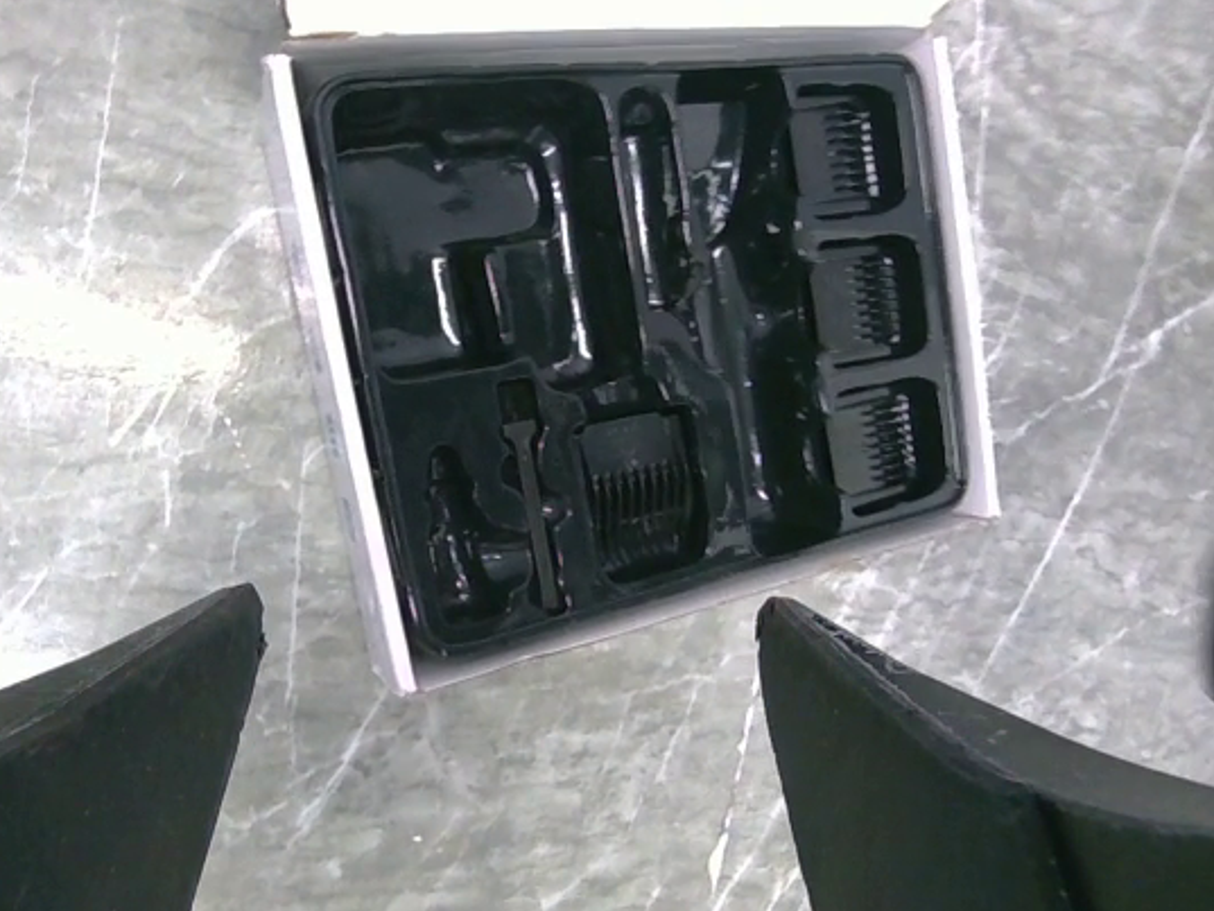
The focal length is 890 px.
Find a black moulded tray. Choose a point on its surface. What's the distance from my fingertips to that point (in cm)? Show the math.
Where the fingertips would meet: pixel (506, 610), depth ≈ 14.9 cm
Black moulded tray: pixel (643, 290), depth ≈ 33.0 cm
Forward = object depth − fingertip depth = 33.0 − 14.9 = 18.1 cm
Right of the fingertips ≈ 4.4 cm
Down from the fingertips ≈ -9.8 cm
Total distance = √(forward² + right² + down²) = √(18.1² + 4.4² + (-9.8)²) = 21.0 cm
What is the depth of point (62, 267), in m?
0.300
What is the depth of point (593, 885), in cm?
39.2
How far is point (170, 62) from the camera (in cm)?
30.9
